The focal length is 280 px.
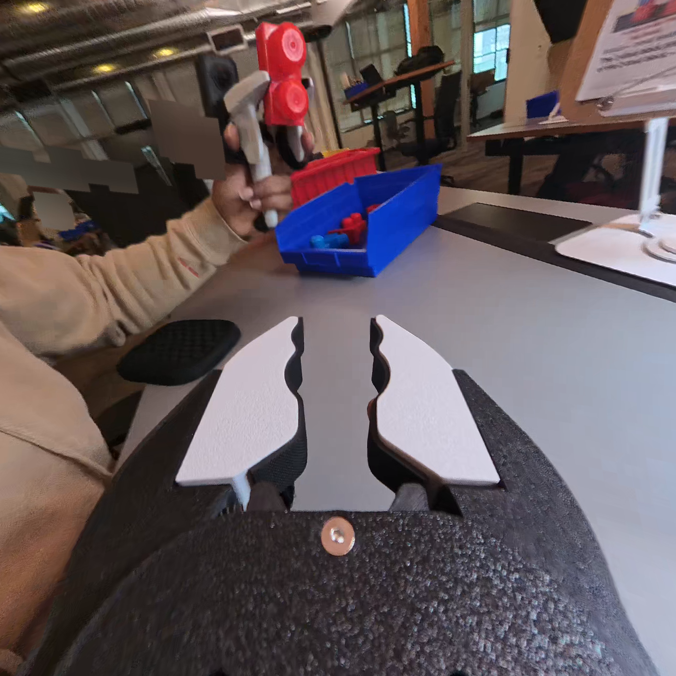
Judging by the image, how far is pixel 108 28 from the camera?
12.502 feet

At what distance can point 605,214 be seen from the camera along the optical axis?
17.30 inches

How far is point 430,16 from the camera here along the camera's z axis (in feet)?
16.088

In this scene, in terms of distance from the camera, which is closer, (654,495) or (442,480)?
(442,480)

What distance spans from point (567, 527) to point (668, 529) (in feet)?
0.578

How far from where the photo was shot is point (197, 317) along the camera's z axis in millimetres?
522

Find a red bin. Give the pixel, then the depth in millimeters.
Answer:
(329, 171), 827 millimeters

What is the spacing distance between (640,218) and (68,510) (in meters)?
0.686

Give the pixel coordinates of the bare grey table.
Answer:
(494,347)

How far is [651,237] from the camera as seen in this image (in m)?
0.354

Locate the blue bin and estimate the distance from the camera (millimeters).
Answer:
(395, 219), 463 millimeters

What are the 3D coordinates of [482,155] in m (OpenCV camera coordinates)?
(2.278, -2.865, 4.460)

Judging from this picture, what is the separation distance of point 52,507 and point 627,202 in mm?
2405

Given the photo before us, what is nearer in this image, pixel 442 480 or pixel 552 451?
pixel 442 480

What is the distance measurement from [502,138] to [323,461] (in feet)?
7.317

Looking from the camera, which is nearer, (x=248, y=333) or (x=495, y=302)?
(x=495, y=302)

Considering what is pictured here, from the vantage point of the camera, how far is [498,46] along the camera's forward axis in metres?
4.847

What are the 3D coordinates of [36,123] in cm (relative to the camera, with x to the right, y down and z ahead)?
(-498.8, -355.1, 468.5)

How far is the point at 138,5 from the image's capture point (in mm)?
3690

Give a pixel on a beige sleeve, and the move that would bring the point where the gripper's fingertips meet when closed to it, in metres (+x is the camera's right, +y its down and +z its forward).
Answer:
[110, 278], offset (-0.316, -0.074, 0.249)

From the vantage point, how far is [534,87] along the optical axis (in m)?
3.987

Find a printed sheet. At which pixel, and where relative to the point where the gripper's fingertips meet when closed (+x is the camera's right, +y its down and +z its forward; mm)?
[636, 55], offset (289, -264, 129)
